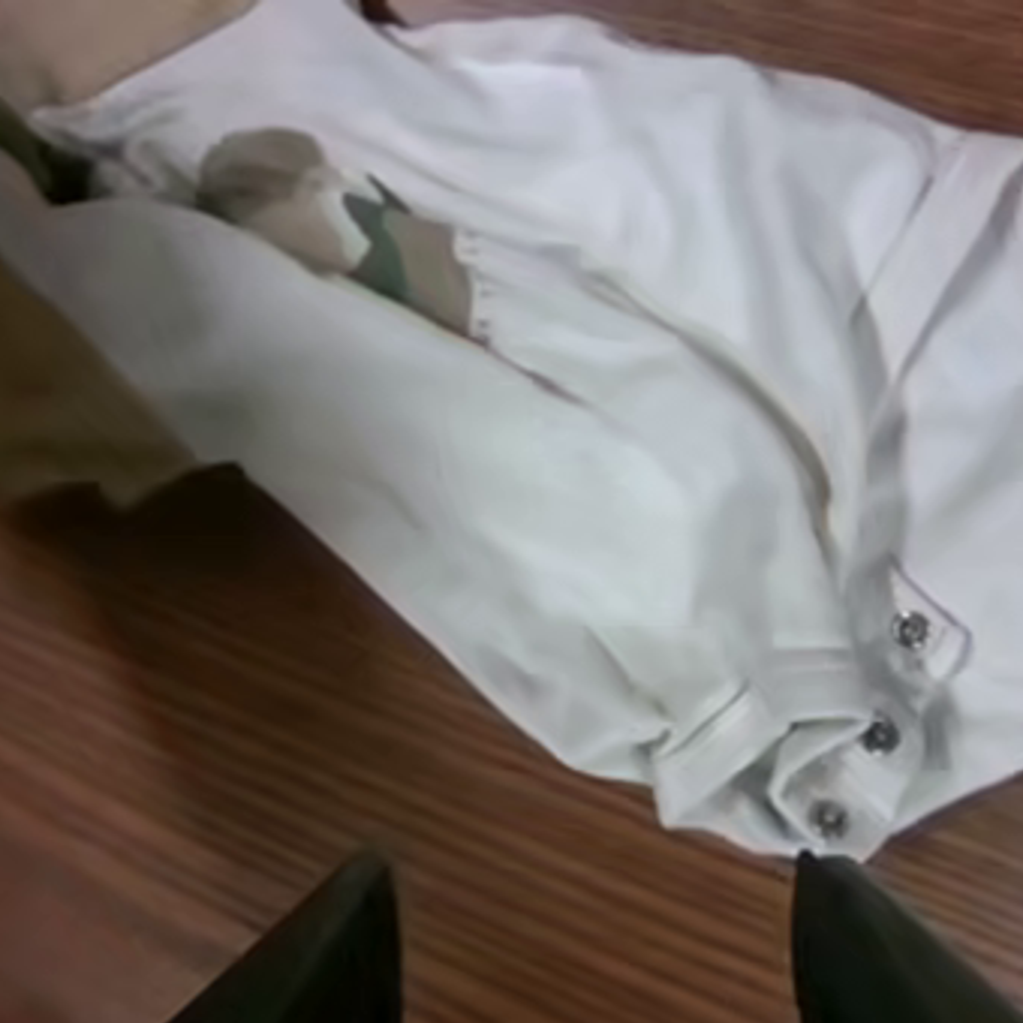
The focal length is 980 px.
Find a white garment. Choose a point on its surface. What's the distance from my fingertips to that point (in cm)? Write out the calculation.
Where the fingertips would meet: pixel (617, 896), depth ~ 9.5 cm
White garment: pixel (813, 422), depth ~ 23.8 cm
Ahead = object depth - fingertip depth = 23.8 - 9.5 = 14.3 cm
Right of the fingertips ~ 4.7 cm
Down from the fingertips ~ -6.3 cm
Total distance = sqrt(ahead**2 + right**2 + down**2) = sqrt(14.3**2 + 4.7**2 + (-6.3)**2) = 16.3 cm
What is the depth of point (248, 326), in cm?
26.9
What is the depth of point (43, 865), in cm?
34.9
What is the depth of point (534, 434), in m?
0.254
